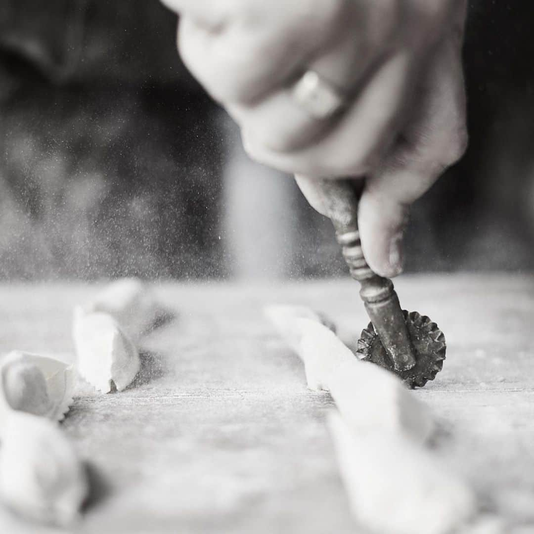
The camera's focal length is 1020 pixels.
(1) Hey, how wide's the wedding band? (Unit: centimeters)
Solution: 1.7 cm
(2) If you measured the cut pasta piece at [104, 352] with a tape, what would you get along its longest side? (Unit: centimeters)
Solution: 4.1 cm
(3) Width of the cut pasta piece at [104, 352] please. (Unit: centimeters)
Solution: 2.5 cm
